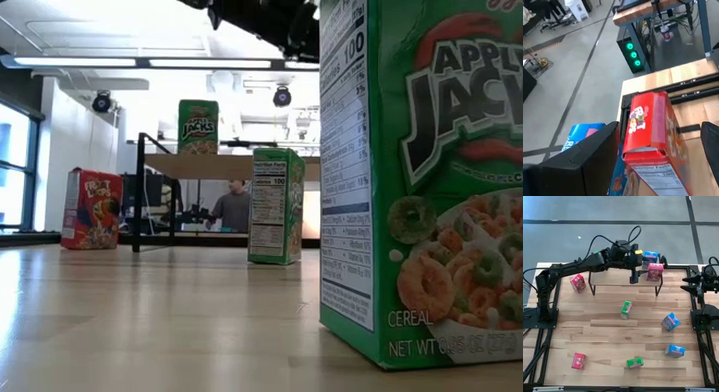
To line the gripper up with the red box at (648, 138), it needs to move 9 mm to the left.
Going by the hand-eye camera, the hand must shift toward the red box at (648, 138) down.
